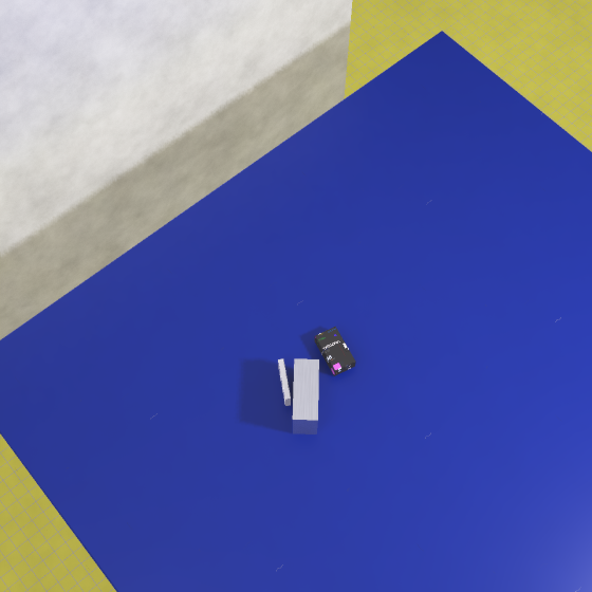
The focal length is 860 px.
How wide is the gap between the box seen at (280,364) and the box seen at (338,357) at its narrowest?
1.9 inches
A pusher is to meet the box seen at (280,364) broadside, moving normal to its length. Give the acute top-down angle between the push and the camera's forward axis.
80 deg
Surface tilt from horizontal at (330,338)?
0 deg
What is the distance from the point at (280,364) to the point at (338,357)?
2.8 inches
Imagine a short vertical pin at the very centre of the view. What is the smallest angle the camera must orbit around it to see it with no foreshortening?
64 deg
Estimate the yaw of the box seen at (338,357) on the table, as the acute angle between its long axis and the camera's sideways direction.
63 deg
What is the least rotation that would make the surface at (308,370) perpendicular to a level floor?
90 deg
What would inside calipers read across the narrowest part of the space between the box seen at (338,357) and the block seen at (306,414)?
0.7 inches
